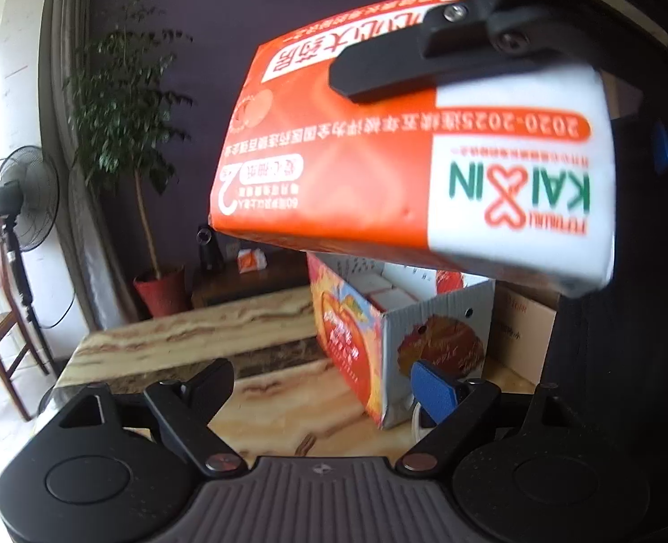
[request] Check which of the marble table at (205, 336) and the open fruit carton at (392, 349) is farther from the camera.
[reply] the marble table
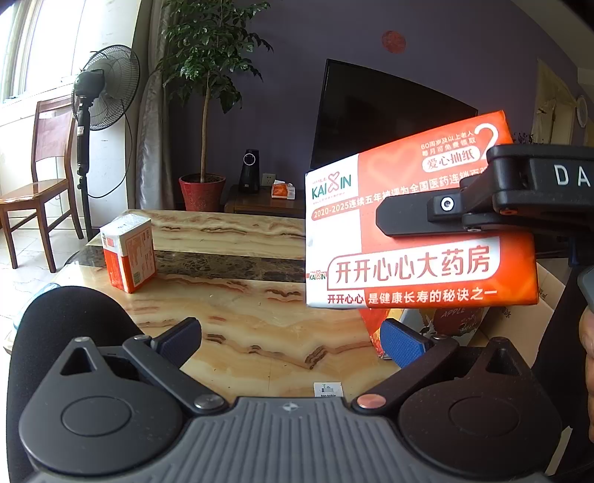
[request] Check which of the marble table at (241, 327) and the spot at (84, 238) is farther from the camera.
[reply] the spot at (84, 238)
